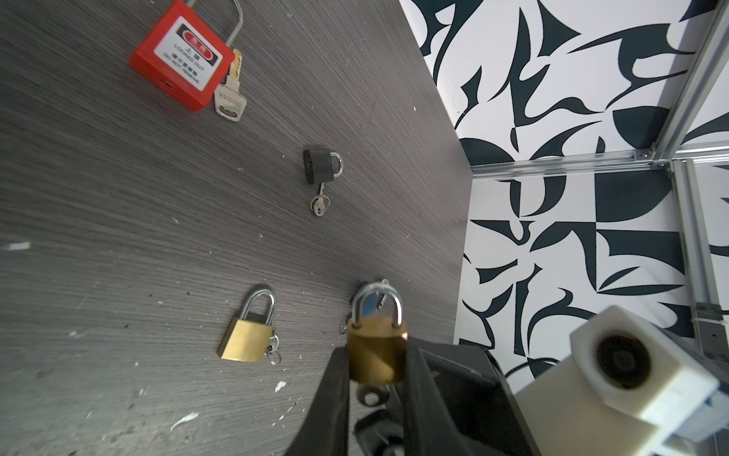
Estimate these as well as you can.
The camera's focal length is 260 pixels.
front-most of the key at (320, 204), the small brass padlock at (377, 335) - The small brass padlock
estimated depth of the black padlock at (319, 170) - 25.7 centimetres
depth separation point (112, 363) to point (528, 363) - 45.5 centimetres
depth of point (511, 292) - 67.3 centimetres
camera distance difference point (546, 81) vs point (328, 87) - 24.4 centimetres
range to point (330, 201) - 28.9 centimetres
